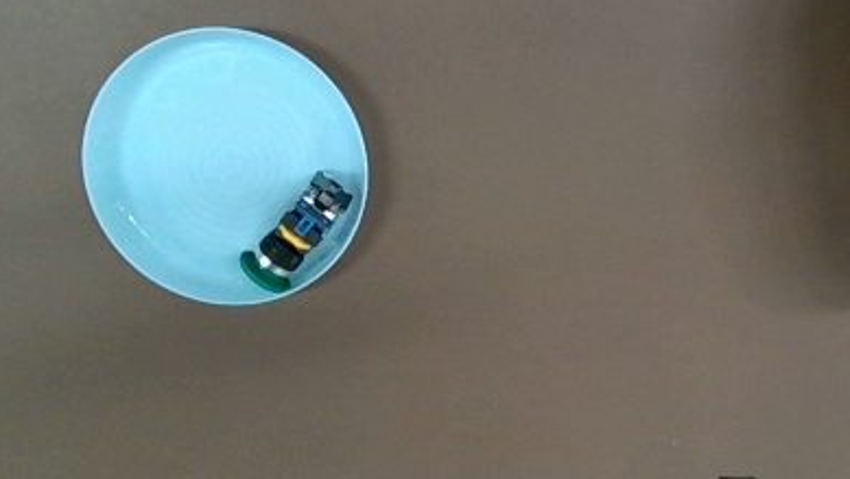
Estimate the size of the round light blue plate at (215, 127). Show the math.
Actual span ~ 18.7 cm
Edge pixels: (84, 167), (366, 167)
Span in the image = 366 - 84 = 282 px
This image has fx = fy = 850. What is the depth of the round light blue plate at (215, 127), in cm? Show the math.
Depth = focal length * actual span / span in the image = 850 * 18.7 / 282 = 56.4 cm
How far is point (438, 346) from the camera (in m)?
0.599
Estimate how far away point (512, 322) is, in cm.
59.6
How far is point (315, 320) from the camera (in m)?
0.593
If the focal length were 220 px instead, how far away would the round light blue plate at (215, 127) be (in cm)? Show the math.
Depth = focal length * actual span / span in the image = 220 * 18.7 / 282 = 14.6 cm
